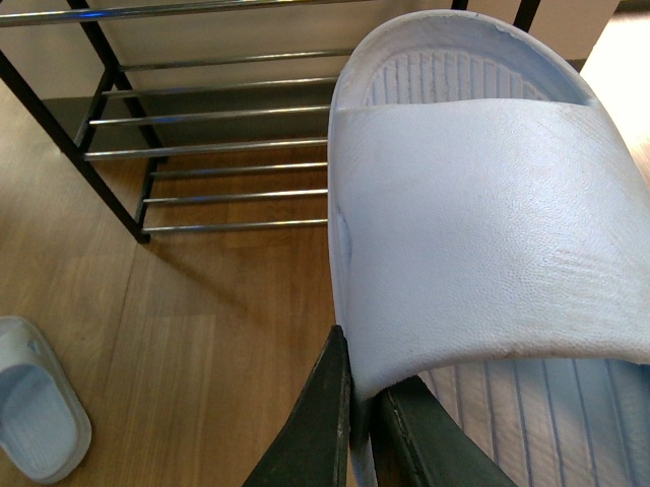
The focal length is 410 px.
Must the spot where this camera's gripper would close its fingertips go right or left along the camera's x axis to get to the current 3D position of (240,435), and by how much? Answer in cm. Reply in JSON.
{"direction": "left", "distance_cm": 11.1}

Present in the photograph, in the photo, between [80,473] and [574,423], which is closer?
[574,423]

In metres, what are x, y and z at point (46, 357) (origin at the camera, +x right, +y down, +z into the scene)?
(-0.367, 0.144, 0.527)

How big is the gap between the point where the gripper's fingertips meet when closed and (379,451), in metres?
0.031

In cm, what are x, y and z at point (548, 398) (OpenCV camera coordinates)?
(6.2, 4.2, 11.2)

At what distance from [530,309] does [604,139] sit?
2.44 inches

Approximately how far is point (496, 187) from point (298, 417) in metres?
0.059

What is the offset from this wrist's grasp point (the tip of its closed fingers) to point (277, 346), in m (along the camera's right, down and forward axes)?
(-0.072, 0.110, 0.444)

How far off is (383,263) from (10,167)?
2.852 ft

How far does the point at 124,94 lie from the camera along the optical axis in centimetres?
54.2

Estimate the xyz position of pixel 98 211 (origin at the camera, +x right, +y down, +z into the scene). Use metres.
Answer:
(-0.374, -0.061, 0.661)

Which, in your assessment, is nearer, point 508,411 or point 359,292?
point 359,292

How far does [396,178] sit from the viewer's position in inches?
3.57

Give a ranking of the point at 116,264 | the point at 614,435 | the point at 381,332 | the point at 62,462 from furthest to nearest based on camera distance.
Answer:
the point at 116,264 > the point at 62,462 > the point at 614,435 > the point at 381,332

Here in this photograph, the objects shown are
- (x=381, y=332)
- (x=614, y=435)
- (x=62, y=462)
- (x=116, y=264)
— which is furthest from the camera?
(x=116, y=264)

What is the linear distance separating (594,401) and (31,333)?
0.636 meters

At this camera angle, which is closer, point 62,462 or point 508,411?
point 508,411

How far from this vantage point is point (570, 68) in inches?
5.06

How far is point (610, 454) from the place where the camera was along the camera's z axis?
104mm

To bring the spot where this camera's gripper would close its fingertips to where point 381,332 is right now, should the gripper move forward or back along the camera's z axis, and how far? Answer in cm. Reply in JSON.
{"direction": "back", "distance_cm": 2.6}

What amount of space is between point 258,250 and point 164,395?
0.782 feet

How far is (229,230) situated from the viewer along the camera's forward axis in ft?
2.102

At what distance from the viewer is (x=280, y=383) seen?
0.519 meters

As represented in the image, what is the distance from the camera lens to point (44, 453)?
464 millimetres

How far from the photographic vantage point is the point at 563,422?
0.356ft

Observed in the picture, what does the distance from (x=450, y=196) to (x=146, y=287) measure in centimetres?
58.9

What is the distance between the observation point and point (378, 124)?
105mm
